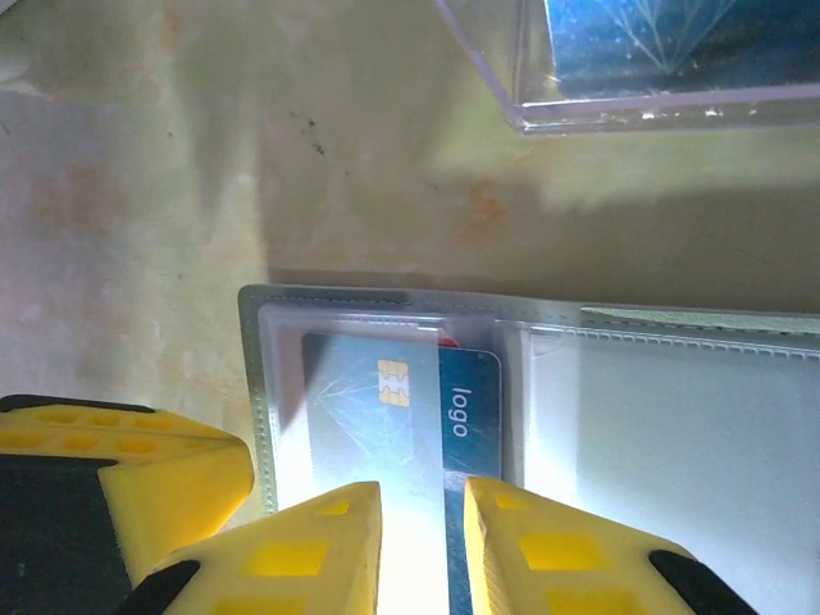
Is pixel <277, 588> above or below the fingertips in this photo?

below

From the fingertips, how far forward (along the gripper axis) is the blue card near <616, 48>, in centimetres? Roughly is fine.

2cm

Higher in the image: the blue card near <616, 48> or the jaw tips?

the blue card near <616, 48>

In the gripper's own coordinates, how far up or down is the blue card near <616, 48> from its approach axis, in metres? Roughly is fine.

up by 0.08m

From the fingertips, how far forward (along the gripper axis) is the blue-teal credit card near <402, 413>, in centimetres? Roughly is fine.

3cm

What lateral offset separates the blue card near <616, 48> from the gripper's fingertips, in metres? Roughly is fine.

right by 0.03m

